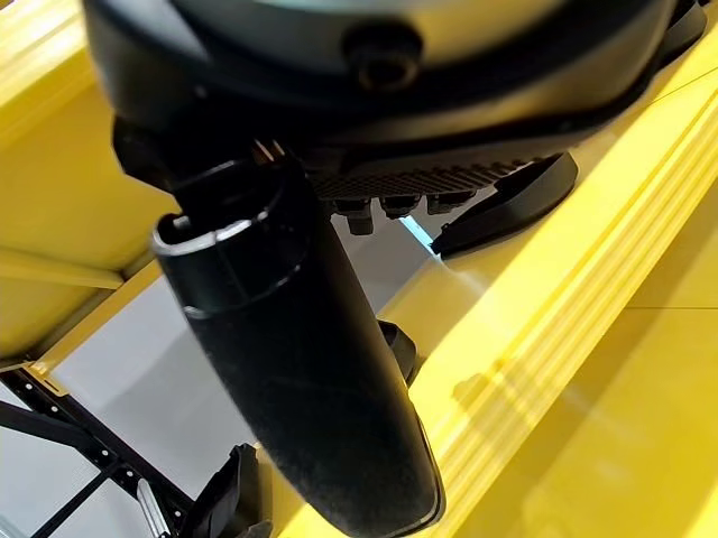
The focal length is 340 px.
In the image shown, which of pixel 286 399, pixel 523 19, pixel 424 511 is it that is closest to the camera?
pixel 523 19

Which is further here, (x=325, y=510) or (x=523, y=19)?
(x=325, y=510)

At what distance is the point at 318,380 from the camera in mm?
66

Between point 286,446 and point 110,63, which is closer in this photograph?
point 110,63

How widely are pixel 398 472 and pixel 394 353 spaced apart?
0.815 ft

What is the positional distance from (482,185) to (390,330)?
0.278m

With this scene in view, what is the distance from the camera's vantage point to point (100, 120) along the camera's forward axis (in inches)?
10.05

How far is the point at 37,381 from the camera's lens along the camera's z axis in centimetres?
54.6

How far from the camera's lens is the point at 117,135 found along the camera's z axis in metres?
0.056

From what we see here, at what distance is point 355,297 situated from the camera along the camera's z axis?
7.0 centimetres

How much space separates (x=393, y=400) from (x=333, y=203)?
0.168 ft

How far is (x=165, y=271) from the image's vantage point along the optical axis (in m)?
0.060

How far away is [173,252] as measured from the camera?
0.057 meters

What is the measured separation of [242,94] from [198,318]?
38mm

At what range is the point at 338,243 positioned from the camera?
68 mm

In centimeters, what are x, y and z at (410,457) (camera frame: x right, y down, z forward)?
(1.3, 4.4, 8.4)

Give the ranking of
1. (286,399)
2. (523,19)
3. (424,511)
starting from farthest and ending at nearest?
(424,511) → (286,399) → (523,19)

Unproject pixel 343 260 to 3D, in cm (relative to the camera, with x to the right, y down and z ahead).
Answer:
(-0.3, -0.4, 6.9)

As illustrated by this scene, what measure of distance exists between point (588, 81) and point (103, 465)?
2.560 ft

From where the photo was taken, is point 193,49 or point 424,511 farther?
point 424,511

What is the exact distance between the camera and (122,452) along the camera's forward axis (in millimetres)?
583

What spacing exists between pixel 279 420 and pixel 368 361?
0.022m

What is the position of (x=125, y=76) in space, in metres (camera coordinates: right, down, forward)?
(-0.033, -0.029, 0.047)
